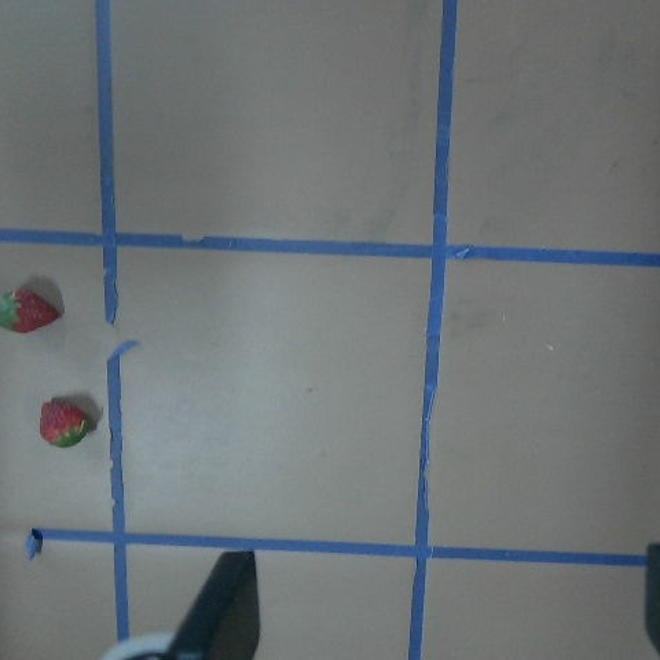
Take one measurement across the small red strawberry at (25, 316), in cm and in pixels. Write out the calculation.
True size ~ 2.9 cm
Opposite edges: (21, 331), (33, 294)
Apparent size = sqrt((33 - 21)**2 + (331 - 294)**2) = 39 px
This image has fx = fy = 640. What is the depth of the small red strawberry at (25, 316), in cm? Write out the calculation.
Distance = focal length * true size / apparent size = 640 * 2.9 / 39 = 47.6 cm
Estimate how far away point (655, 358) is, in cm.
48.3
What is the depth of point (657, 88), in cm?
44.9
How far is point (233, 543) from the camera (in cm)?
51.3
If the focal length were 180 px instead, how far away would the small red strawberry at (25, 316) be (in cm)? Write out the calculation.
Distance = focal length * true size / apparent size = 180 * 2.9 / 39 = 13.4 cm
